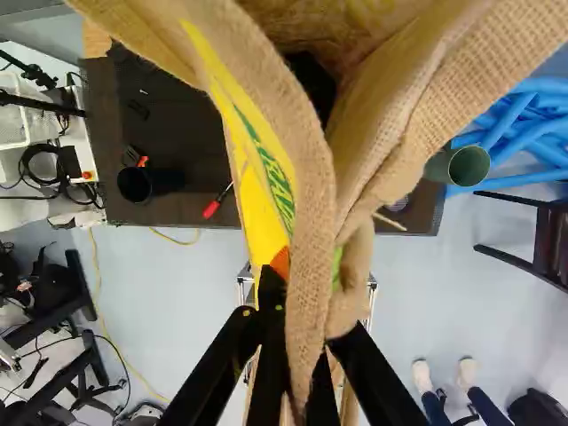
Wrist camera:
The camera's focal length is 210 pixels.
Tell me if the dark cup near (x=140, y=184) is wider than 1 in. Yes
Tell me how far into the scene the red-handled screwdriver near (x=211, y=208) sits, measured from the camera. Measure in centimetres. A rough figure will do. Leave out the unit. 67
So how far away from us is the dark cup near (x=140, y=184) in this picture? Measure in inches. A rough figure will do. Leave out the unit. 22
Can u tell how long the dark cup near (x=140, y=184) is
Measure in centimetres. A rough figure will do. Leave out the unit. 18
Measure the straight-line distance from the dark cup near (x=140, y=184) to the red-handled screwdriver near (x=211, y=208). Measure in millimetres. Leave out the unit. 193
